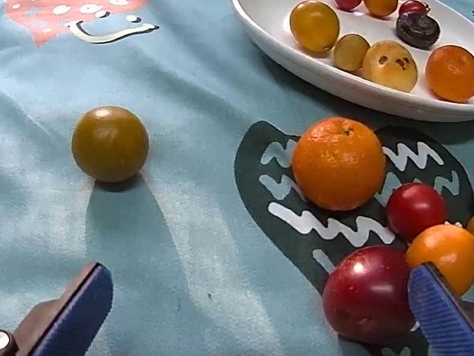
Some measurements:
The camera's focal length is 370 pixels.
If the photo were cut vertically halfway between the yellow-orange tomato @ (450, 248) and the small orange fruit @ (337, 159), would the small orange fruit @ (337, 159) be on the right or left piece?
Left

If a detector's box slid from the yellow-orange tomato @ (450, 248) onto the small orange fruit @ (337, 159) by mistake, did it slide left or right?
Left

